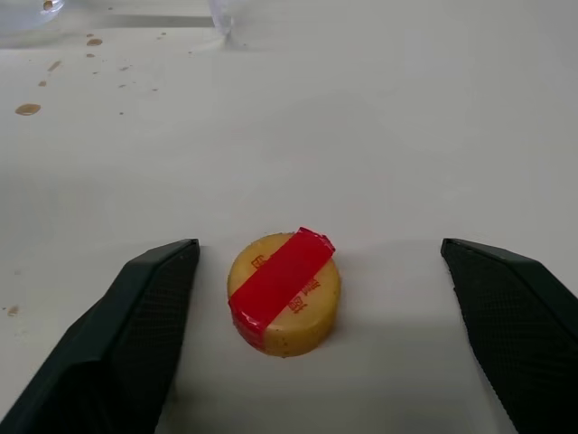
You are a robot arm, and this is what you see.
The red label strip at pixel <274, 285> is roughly 11 millimeters across.
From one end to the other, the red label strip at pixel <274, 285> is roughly 30 millimeters.
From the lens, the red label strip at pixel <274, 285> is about 82 millimeters away.
